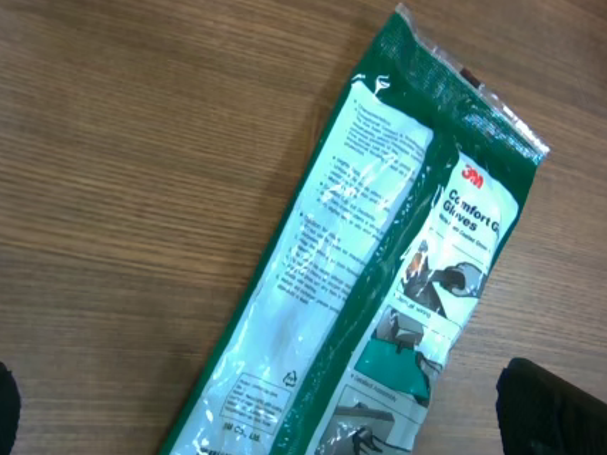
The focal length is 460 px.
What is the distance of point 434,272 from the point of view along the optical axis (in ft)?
0.850

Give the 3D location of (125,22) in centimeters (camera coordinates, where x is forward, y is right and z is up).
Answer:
(20.4, -8.2, 9.5)

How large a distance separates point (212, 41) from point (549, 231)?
0.794 ft

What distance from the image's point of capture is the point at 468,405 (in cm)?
28.8

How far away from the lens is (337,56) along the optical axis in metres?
0.249

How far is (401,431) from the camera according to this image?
0.824 feet

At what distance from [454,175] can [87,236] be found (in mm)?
192

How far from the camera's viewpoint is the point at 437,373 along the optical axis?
259mm

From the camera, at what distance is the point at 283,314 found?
222 millimetres

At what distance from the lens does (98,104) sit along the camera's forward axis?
199 mm

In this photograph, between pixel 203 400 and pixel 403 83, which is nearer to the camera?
pixel 203 400

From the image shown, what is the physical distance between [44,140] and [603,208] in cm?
35.0

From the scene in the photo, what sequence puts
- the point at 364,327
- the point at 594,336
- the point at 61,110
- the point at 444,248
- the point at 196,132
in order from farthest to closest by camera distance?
the point at 594,336 > the point at 444,248 > the point at 364,327 > the point at 196,132 > the point at 61,110

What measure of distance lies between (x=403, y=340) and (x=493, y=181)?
0.105 m

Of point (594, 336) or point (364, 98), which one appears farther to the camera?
point (594, 336)

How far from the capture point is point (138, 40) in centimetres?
20.7

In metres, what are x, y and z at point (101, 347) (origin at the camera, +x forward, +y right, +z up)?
(0.201, -0.091, -0.054)

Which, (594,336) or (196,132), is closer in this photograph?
(196,132)

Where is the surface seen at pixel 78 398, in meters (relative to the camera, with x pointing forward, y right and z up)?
(0.197, -0.100, -0.077)

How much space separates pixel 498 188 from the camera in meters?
0.275

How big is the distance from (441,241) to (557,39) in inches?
6.67

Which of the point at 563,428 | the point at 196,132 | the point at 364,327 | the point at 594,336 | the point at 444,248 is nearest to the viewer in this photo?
the point at 563,428

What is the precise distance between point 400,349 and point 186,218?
131 mm
